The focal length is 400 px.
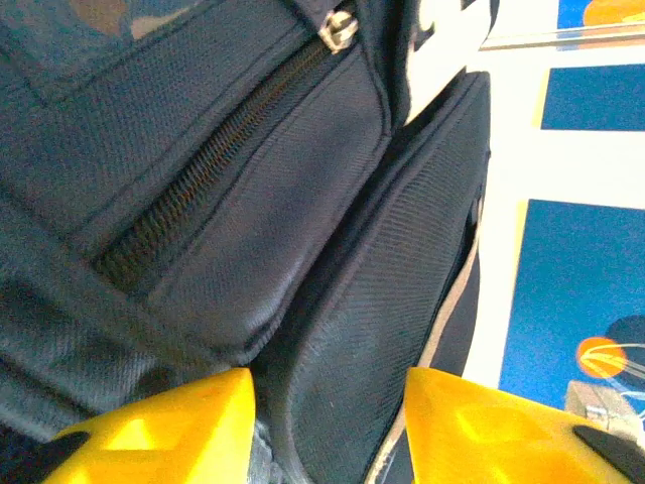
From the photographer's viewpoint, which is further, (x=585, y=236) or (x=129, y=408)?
(x=585, y=236)

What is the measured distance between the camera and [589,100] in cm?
59.2

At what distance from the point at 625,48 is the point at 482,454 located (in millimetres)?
715

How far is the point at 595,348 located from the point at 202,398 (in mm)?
690

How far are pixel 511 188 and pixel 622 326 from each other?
0.259 meters

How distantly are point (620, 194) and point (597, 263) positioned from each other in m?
0.107

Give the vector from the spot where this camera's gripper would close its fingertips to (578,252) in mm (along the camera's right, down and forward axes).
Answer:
(391, -18, 509)

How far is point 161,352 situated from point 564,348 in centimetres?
68.6

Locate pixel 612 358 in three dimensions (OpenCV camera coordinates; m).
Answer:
(0.432, 0.175, 0.585)

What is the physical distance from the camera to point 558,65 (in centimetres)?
60.4

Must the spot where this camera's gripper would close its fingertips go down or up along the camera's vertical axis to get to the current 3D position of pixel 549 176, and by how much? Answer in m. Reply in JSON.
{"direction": "up", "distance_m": 0.136}

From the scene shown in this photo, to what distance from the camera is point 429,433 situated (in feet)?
0.239

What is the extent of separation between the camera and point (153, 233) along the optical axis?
3.41 inches

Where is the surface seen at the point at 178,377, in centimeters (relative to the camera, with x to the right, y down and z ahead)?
(-3.2, 3.0, 8.6)

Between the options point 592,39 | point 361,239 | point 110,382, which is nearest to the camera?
point 110,382

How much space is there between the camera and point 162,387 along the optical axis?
0.086 meters

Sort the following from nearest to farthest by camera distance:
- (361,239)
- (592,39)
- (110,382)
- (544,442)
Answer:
(544,442), (110,382), (361,239), (592,39)

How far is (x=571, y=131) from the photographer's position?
603 millimetres

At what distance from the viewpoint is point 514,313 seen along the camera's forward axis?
2.111 feet

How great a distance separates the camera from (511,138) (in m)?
0.640

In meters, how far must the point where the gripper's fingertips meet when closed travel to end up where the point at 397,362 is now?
0.065

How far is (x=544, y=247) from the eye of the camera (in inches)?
24.52

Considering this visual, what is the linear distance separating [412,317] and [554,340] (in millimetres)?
584

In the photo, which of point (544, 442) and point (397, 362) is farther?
point (397, 362)

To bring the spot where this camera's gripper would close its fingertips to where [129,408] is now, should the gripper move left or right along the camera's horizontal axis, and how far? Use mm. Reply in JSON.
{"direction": "left", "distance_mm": 37}

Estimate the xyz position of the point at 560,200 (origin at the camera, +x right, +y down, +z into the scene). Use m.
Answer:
(0.370, -0.064, 0.612)

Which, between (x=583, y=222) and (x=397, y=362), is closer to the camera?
(x=397, y=362)
